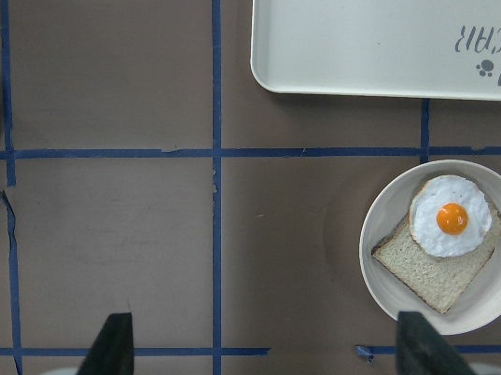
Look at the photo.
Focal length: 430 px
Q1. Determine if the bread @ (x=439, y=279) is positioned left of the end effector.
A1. no

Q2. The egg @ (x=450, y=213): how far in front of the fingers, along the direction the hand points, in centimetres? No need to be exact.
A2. 32cm

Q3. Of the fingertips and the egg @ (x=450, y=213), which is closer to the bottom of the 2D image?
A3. the fingertips

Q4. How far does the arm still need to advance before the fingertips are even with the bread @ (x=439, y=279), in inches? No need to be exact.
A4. 13in

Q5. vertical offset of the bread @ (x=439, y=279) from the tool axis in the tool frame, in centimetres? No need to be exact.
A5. down by 11cm

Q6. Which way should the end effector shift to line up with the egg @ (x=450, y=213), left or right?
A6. right

